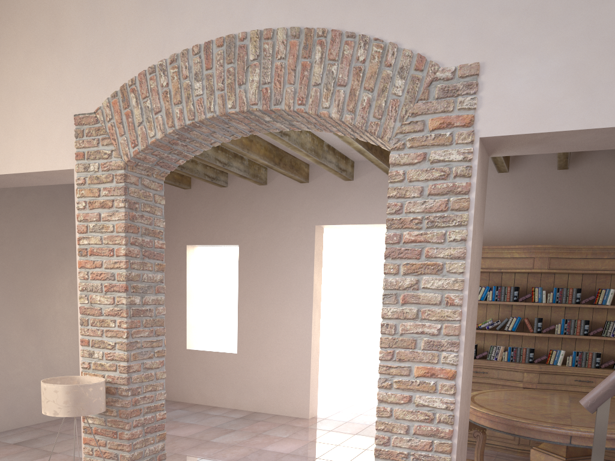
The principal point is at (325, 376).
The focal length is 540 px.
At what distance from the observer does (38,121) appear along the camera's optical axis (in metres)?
3.76

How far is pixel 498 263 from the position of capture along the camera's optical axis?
5.17 meters

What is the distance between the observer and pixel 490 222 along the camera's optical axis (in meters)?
5.41

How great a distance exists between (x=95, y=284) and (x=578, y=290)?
4.08 meters

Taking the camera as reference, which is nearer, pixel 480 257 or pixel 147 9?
pixel 480 257

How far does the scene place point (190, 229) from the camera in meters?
6.81

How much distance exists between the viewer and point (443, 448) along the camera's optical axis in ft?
9.46

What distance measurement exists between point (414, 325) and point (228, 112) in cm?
166

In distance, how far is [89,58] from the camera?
11.6ft

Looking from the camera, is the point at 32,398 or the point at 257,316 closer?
the point at 32,398

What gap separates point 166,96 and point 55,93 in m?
0.94

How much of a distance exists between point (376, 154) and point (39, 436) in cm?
416

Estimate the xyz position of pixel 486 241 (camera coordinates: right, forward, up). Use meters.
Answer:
(1.61, 5.44, 1.35)

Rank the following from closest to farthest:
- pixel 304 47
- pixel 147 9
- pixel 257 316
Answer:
1. pixel 304 47
2. pixel 147 9
3. pixel 257 316

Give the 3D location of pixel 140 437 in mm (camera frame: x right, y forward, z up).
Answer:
(-1318, 3863, -436)

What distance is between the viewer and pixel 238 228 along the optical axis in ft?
21.5

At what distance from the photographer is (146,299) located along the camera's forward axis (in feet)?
12.4

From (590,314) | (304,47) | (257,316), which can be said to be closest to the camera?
(304,47)

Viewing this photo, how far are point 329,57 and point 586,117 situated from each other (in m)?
1.34

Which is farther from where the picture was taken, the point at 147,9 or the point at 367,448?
the point at 367,448

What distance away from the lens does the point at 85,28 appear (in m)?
3.51

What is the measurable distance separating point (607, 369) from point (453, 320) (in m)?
2.89

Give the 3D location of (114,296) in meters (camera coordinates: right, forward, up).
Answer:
(-1.42, 3.66, 0.53)
